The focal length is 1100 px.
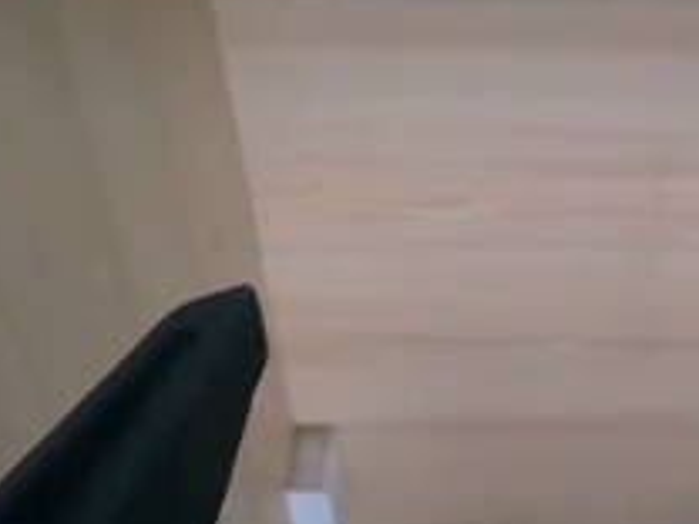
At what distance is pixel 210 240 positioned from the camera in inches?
31.52

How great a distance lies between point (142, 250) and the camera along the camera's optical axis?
660 millimetres

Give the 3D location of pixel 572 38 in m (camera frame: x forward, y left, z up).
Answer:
(0.806, -0.161, 0.159)

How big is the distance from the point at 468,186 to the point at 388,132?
78 mm

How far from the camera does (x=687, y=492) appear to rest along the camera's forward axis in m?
1.133

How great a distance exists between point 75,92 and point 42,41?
41 mm

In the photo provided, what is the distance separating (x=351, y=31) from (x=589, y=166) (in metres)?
0.207

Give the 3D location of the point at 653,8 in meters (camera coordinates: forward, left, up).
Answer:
(0.791, -0.216, 0.181)

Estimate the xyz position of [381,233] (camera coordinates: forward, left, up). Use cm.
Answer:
(93.4, -3.0, 2.1)

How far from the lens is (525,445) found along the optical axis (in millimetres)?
1098

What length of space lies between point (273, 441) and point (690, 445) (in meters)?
0.408

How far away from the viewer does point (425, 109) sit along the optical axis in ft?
2.808

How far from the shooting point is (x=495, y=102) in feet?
2.773

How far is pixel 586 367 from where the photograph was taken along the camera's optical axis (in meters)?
1.018

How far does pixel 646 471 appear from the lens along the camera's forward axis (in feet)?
3.660

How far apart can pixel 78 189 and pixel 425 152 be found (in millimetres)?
362

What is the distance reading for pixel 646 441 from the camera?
108.3 centimetres
